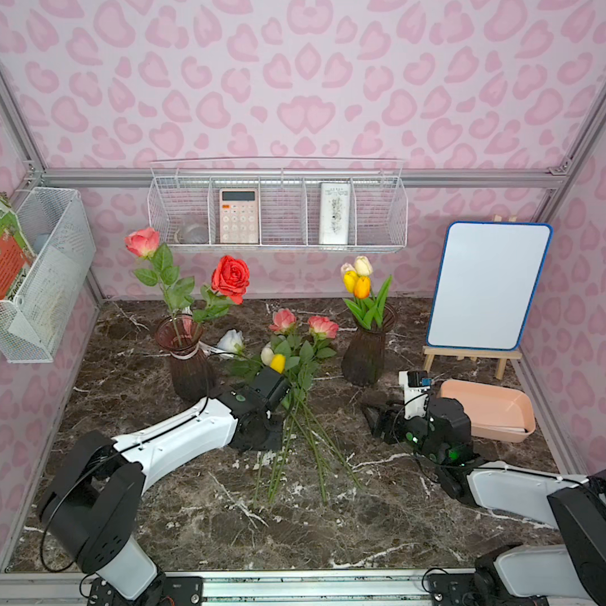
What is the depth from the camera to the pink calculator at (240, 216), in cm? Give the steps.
Opposite edges: (240, 187), (240, 244)
True span ≈ 12.7 cm
Apparent span = 244 - 187 = 57 px
Focal length ≈ 420 px
Depth = focal length · true span / apparent span = 420 · 12.7 / 57 = 93.6 cm
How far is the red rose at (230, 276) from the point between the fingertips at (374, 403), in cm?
41.3
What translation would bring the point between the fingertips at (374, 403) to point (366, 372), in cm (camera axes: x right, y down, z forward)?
0.3, -5.7, 9.7
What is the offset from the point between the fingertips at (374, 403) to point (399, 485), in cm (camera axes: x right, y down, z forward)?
5.1, 16.9, -1.4
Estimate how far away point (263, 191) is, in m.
0.973
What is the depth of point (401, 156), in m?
0.960
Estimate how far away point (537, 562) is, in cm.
56.1
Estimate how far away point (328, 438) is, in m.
0.949
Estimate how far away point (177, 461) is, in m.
0.527
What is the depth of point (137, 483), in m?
0.445
